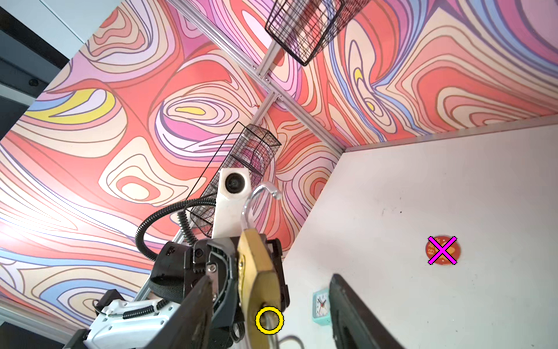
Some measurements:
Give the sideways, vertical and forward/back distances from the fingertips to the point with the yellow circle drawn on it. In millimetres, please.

2 mm to the right, 1 mm down and 14 mm back in the hand's frame.

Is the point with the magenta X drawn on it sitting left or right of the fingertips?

My answer: right.

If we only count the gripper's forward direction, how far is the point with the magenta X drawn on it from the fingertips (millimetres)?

188 mm more.

